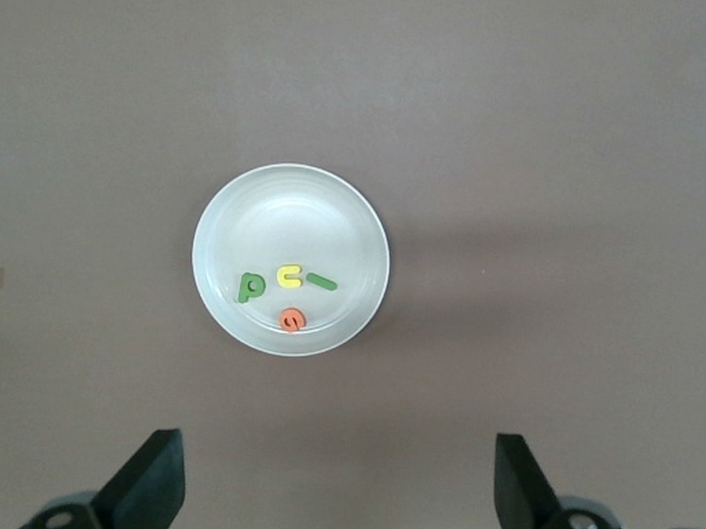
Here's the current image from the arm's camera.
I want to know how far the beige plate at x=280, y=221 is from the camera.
0.552 metres
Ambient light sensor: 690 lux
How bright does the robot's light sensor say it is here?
690 lux
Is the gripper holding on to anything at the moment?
No, its two fingers are apart with nothing between them.
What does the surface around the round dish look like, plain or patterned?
It is a plain greyish-brown surface with some soft shadows and no bold pattern.
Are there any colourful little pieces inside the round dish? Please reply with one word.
Yes
